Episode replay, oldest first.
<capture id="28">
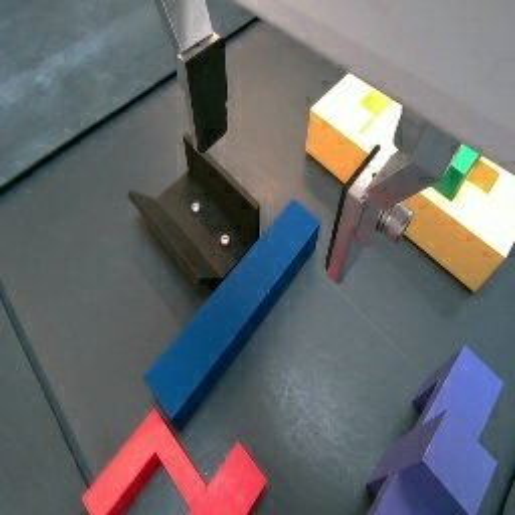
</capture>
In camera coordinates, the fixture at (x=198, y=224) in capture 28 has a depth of 0.361 meters.
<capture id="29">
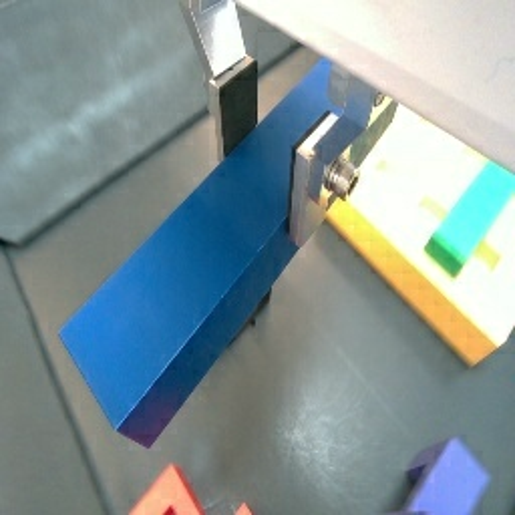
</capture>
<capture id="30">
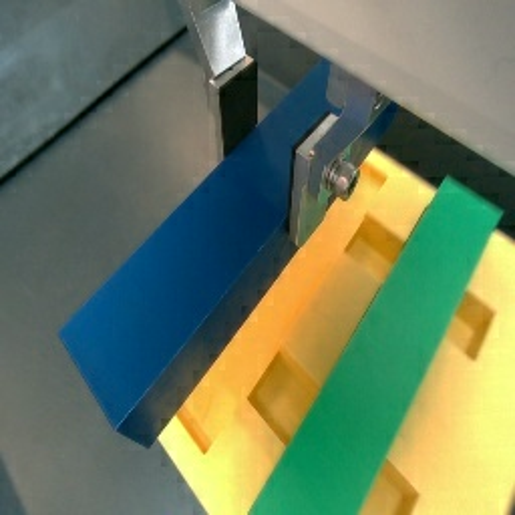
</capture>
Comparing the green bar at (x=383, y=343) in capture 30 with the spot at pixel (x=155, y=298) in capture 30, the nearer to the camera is the spot at pixel (x=155, y=298) in capture 30.
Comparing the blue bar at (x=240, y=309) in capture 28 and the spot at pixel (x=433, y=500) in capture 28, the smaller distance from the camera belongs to the spot at pixel (x=433, y=500) in capture 28.
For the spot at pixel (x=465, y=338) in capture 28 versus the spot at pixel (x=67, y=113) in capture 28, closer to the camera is the spot at pixel (x=465, y=338) in capture 28.
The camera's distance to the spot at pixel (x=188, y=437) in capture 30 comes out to 0.180 meters.
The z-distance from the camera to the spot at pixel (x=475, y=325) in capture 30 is 0.214 meters.
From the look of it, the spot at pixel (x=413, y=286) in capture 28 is 0.333 meters from the camera.
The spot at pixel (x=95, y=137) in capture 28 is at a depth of 0.435 meters.
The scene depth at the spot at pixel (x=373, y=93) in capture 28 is 0.390 meters.
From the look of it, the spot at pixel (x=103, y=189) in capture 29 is 0.463 meters from the camera.
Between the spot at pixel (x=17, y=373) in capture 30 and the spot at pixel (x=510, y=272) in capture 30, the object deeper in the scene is the spot at pixel (x=17, y=373) in capture 30.
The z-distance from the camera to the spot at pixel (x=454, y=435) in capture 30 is 0.172 meters.
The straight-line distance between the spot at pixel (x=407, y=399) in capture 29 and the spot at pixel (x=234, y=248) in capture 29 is 0.299 meters.
